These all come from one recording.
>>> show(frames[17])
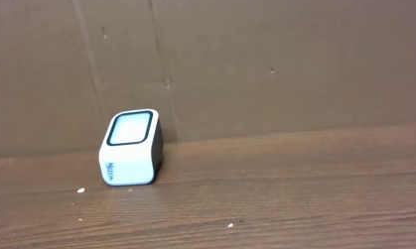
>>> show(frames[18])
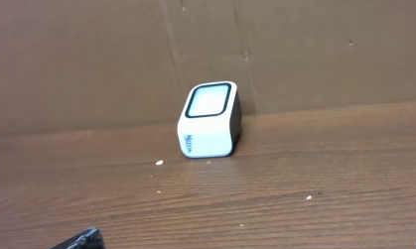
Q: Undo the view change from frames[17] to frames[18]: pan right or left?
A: right
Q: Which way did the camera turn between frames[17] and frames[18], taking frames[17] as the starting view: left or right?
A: left
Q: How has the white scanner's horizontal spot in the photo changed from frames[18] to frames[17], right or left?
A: left
